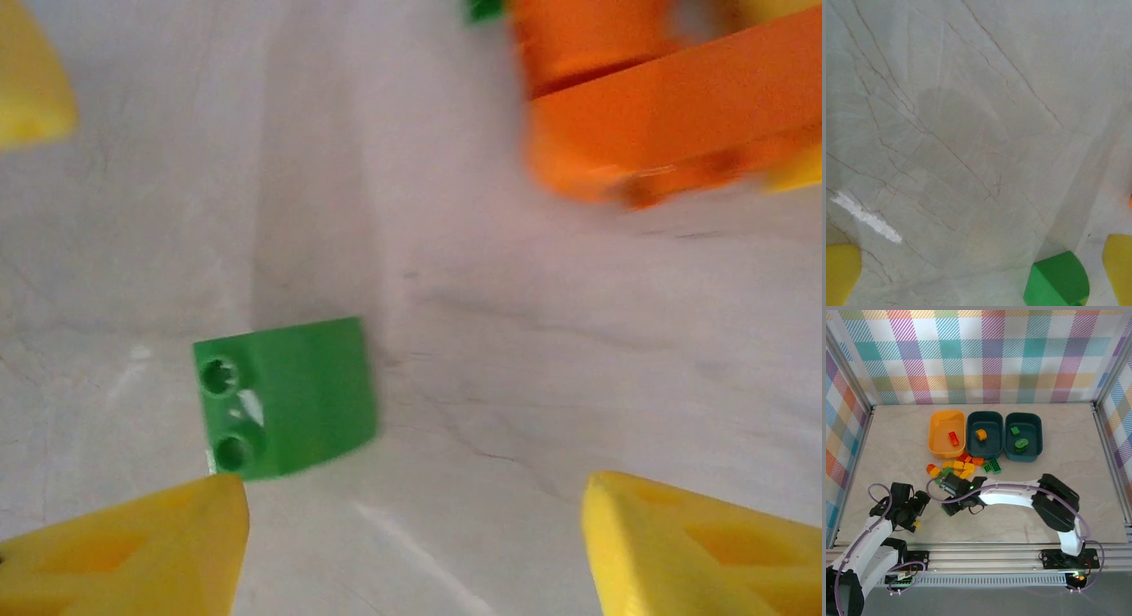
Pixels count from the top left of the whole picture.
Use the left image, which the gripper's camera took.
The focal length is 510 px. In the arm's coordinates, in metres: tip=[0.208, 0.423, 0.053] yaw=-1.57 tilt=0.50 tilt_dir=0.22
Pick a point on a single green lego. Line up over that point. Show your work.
Single green lego: pixel (285, 398)
Spot straight below the gripper: (430, 450)
Error right in the picture ≈ -0.029 m
Error up in the picture ≈ 0.017 m
Picture right, in the arm's axes = (cos(yaw), sin(yaw)) = (cos(-1.57), sin(-1.57)) = (0.001, -1.000)
Picture up, in the arm's axes = (-sin(yaw), cos(yaw)) = (1.000, 0.001)
Move = error right · picture right + error up · picture up = -0.029 · (0.001, -1.000) + 0.017 · (1.000, 0.001) = (0.017, 0.029) m
New position = tip + move = (0.208, 0.423) + (0.017, 0.029) = (0.225, 0.452) m
Distance to move = √(0.017² + 0.029²) = 0.034 m
Lined up already (within 0.02 m)? 0.034 ≥ 0.02, so no
